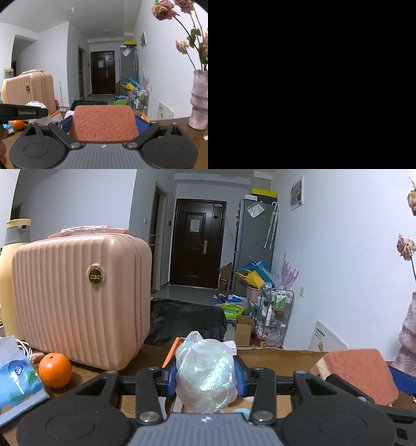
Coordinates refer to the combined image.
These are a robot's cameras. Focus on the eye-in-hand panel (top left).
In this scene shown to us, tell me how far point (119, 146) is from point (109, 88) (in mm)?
4659

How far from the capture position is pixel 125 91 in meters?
2.766

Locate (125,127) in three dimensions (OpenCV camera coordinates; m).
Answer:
(0.027, 0.044, 0.117)

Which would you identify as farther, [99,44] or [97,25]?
[99,44]

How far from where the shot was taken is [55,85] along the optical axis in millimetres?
2605

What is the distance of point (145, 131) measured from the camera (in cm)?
7.3

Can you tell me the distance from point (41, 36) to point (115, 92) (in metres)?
3.967

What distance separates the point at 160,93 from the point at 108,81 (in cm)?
353.3

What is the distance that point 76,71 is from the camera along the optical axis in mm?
3142

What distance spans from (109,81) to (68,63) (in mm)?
2463

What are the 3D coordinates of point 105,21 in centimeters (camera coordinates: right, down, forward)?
(4.4, -230.1, 243.2)

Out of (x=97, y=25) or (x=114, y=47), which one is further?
(x=114, y=47)

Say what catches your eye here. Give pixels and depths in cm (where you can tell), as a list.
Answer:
- table (168, 124)
- bag (37, 104): 17.7 cm
- dark door (103, 72): 457.6 cm
- grey fridge (128, 67): 268.9 cm
- whole bumpy purple vase (199, 100)

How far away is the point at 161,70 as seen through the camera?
43.11 inches

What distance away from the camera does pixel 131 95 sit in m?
2.290

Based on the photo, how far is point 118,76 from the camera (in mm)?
4518

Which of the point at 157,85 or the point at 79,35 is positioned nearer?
the point at 157,85

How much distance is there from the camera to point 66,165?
0.118ft
